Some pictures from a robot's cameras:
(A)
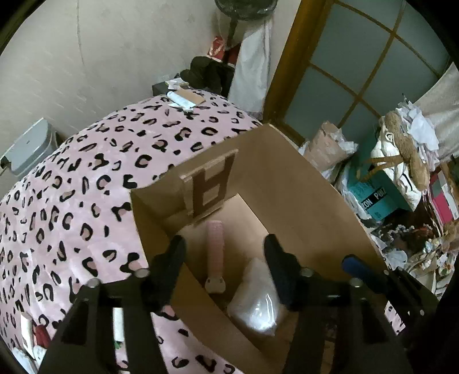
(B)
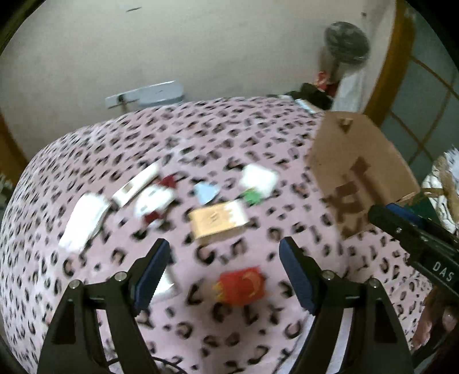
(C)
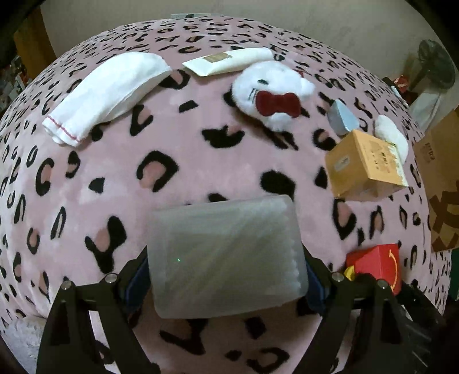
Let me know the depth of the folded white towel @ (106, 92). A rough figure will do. The range from the camera to the folded white towel @ (106, 92) is 107 millimetres.
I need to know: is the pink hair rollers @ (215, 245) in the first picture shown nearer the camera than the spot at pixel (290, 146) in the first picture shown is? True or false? false
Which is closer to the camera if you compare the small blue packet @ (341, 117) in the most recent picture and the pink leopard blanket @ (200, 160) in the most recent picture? From the camera's viewpoint, the closer of the small blue packet @ (341, 117) in the most recent picture and the pink leopard blanket @ (200, 160) in the most recent picture is the pink leopard blanket.
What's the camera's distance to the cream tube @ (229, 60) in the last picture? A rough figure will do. The z-distance from the camera to the cream tube @ (229, 60) in the last picture is 144 millimetres.
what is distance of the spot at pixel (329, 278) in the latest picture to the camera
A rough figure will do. The z-distance from the camera to the spot at pixel (329, 278) in the latest picture is 69 millimetres.
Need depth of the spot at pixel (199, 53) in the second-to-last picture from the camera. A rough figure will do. The estimated depth of the spot at pixel (199, 53) in the second-to-last picture from the camera is 872 millimetres.
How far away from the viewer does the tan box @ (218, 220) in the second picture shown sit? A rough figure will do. By my estimate, the tan box @ (218, 220) in the second picture shown is 268 millimetres from the camera.
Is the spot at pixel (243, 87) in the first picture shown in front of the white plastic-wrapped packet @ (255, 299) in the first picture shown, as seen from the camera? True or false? false
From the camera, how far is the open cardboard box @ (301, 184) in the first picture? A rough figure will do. Measured from the camera, the open cardboard box @ (301, 184) in the first picture is 168 millimetres away.
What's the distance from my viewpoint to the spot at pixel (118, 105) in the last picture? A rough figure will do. The z-distance from the camera to the spot at pixel (118, 105) in the last picture is 115 millimetres.
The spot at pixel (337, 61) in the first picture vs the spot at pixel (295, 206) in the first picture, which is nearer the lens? Comparing how far the spot at pixel (337, 61) in the first picture and the spot at pixel (295, 206) in the first picture are from the camera, the nearer is the spot at pixel (295, 206) in the first picture.
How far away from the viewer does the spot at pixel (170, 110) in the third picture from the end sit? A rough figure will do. The camera sees the spot at pixel (170, 110) in the third picture from the end at a depth of 422 millimetres.
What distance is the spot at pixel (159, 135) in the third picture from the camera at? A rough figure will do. The camera is separated from the spot at pixel (159, 135) in the third picture by 128 millimetres.
